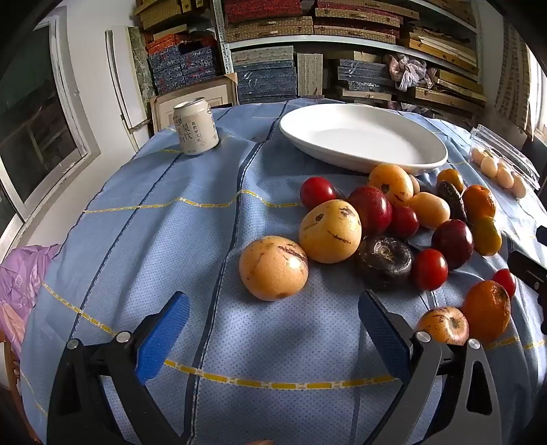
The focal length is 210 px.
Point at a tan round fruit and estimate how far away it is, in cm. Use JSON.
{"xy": [329, 232], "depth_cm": 12.7}
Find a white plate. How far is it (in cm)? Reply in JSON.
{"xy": [354, 136], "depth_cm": 29.7}
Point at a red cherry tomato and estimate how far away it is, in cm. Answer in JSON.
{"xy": [430, 268], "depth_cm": 11.2}
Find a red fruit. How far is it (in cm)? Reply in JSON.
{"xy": [373, 207], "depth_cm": 14.5}
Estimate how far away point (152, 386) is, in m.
0.095
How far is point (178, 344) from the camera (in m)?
0.117
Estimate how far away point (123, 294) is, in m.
0.146
